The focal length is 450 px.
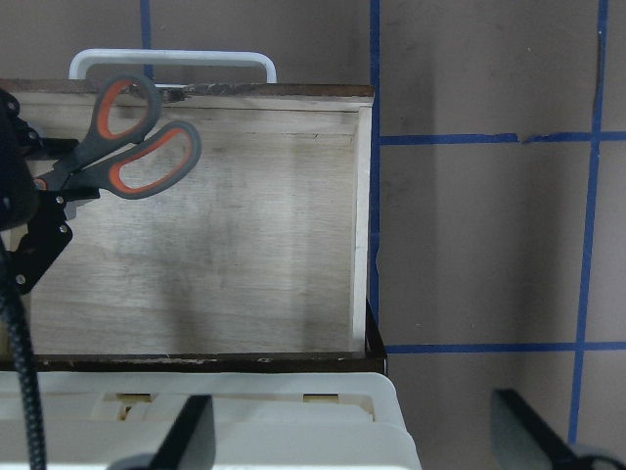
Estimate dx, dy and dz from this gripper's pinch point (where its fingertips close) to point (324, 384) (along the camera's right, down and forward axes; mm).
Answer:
(-6, 36, 129)

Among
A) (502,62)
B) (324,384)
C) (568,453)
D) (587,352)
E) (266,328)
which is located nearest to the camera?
(568,453)

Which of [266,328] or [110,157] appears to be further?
[266,328]

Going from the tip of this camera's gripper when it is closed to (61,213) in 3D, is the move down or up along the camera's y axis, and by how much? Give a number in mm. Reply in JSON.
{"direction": "up", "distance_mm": 72}

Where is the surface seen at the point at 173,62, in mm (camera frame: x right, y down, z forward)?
(-111, -138, 358)

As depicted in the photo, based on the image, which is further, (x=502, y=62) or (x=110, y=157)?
(x=502, y=62)

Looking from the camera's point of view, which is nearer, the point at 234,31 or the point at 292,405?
the point at 292,405

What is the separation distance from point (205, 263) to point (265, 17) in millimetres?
266

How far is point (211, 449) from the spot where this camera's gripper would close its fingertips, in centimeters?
4.9

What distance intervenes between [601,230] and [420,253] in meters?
0.198

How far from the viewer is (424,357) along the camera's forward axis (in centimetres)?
52.0

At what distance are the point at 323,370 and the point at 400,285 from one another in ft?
0.743

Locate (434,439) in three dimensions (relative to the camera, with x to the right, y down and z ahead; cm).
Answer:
(14.2, 23.8, 53.4)

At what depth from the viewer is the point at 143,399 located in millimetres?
278

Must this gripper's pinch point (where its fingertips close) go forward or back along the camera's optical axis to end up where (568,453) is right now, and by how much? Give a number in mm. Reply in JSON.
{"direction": "back", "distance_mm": 50}

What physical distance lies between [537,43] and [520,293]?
10.43 inches

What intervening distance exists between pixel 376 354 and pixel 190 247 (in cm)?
18.1

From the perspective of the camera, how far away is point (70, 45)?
47.7 centimetres

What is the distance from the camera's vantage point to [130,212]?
1.272 feet

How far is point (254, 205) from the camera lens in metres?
0.387

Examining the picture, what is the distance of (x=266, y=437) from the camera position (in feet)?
0.771

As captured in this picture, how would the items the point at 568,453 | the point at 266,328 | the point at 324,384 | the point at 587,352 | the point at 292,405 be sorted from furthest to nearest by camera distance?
the point at 587,352 → the point at 266,328 → the point at 324,384 → the point at 292,405 → the point at 568,453

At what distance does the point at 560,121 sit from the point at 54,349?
0.539 metres

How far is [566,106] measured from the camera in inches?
18.72

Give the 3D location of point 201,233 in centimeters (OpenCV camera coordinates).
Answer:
(-9.6, -0.3, 38.7)

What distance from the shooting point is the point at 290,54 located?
474 mm

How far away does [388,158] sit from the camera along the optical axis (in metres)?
0.487
